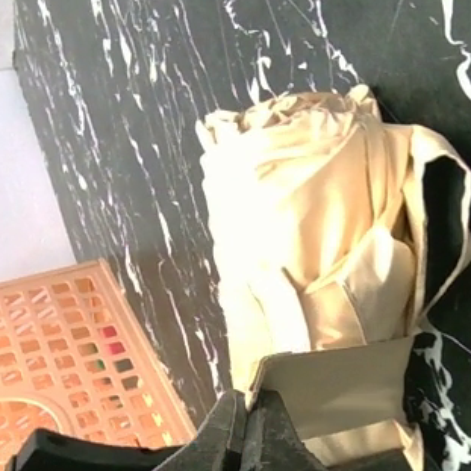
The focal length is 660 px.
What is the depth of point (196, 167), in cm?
34.0
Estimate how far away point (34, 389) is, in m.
0.502
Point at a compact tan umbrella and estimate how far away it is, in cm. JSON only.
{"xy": [315, 168], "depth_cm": 15.8}
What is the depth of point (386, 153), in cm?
16.1
